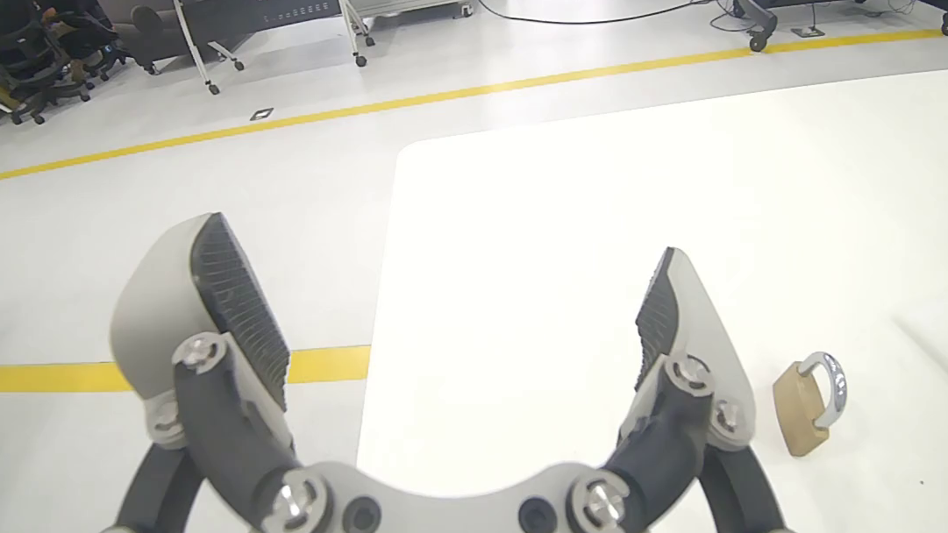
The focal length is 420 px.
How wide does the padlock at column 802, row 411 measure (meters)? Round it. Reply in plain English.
The physical width of the padlock at column 802, row 411 comes out to 0.04m.
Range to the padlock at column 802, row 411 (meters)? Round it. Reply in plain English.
The padlock at column 802, row 411 sits 0.24m from the camera.
